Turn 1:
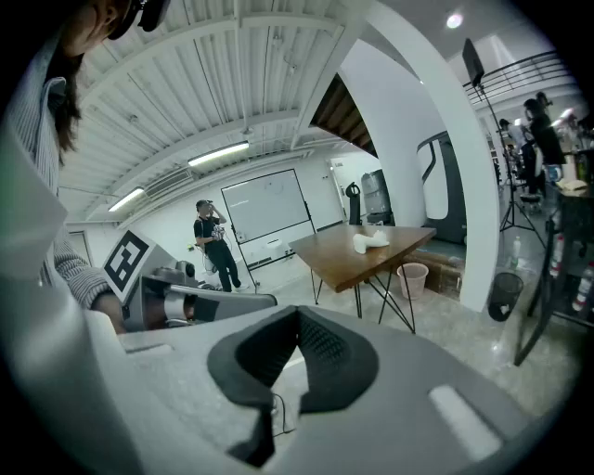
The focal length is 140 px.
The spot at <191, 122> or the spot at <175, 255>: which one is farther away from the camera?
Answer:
spot at <175, 255>
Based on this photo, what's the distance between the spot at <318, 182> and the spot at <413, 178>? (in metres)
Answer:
2.91
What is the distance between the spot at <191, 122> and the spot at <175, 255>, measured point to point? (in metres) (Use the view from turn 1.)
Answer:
3.23
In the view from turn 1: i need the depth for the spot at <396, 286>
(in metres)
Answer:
1.21
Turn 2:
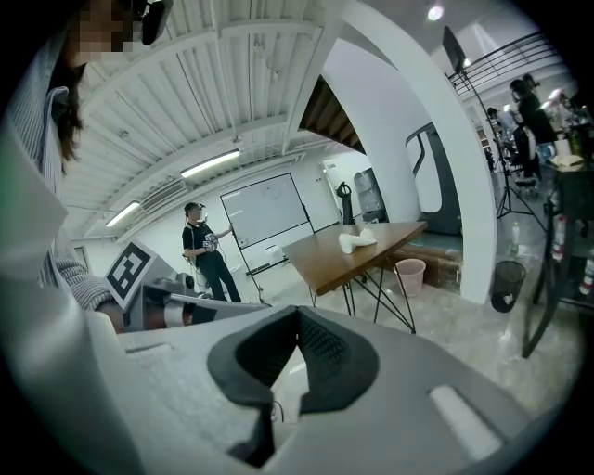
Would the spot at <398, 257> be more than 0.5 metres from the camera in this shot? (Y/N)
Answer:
Y
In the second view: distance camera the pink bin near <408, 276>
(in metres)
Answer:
0.91
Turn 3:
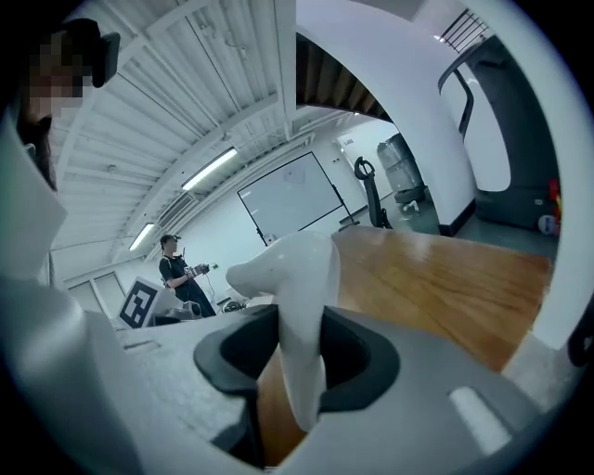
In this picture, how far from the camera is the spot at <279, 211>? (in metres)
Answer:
1.81
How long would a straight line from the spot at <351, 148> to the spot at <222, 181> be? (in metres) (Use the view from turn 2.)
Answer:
3.18
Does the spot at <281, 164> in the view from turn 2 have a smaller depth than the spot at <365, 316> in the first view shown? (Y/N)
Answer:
N
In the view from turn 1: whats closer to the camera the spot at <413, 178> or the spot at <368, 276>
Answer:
spot at <368, 276>
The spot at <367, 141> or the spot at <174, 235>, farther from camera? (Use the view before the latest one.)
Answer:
spot at <174, 235>
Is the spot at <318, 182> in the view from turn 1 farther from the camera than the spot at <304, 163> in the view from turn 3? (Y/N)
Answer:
Y
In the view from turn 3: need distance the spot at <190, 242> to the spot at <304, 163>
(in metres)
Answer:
3.60
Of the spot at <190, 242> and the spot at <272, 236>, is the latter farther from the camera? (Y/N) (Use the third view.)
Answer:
N
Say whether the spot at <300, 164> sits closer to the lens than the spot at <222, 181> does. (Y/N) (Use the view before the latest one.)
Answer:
N
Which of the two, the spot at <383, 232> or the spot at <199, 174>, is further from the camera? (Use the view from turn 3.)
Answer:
spot at <199, 174>
